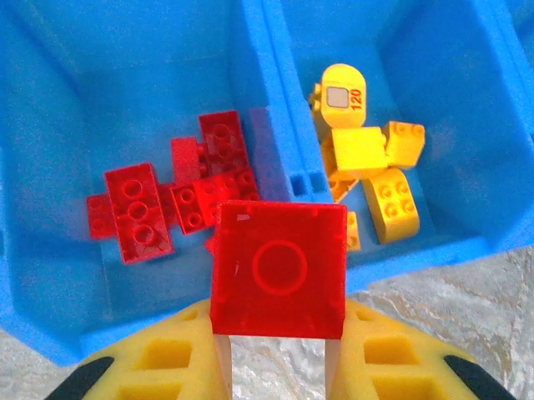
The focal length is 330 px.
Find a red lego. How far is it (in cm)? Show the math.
Position in the image: (221, 127)
Opposite edges: (205, 145), (242, 137)
Size in pixels = sqrt((242 - 205)^2 + (145 - 137)^2) = 38 px
Actual size ≈ 3.0 cm
Distance from the camera = focal length * actual size / size in pixels = 330 * 3.0 / 38 = 26.1 cm
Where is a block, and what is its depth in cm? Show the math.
Position in the image: (388, 193)
Opposite edges: (370, 211), (413, 198)
Size in pixels = sqrt((413 - 370)^2 + (211 - 198)^2) = 45 px
Actual size ≈ 3.7 cm
Distance from the camera = focal length * actual size / size in pixels = 330 * 3.7 / 45 = 27.1 cm
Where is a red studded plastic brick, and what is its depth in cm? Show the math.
Position in the image: (280, 256)
Opposite edges: (276, 336), (282, 204)
Size in pixels = sqrt((282 - 276)^2 + (336 - 204)^2) = 132 px
Actual size ≈ 3.0 cm
Distance from the camera = focal length * actual size / size in pixels = 330 * 3.0 / 132 = 7.5 cm
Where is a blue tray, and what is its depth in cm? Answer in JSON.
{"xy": [106, 79], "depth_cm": 27.6}
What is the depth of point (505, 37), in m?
0.209
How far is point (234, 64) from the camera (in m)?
0.251
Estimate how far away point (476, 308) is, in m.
0.286
